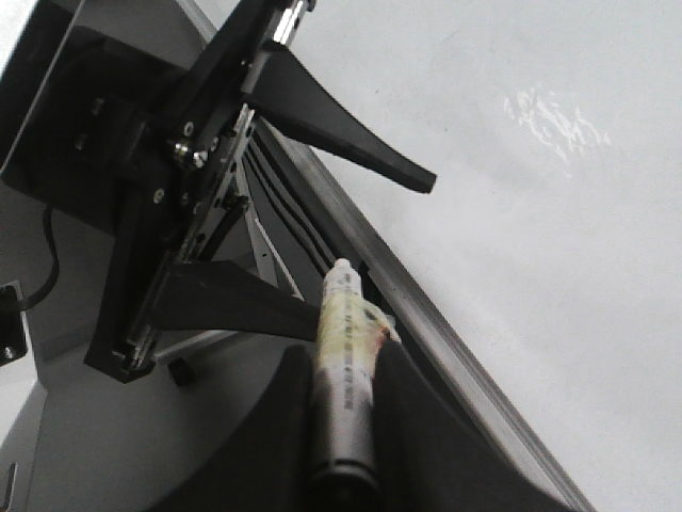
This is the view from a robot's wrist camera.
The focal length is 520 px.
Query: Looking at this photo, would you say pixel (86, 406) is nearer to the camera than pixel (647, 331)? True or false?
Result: False.
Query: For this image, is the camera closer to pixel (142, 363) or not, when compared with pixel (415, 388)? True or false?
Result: False.
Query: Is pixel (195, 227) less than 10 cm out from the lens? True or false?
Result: False.
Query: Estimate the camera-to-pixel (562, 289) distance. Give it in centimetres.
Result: 25.5
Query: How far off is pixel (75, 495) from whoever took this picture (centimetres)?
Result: 113.3
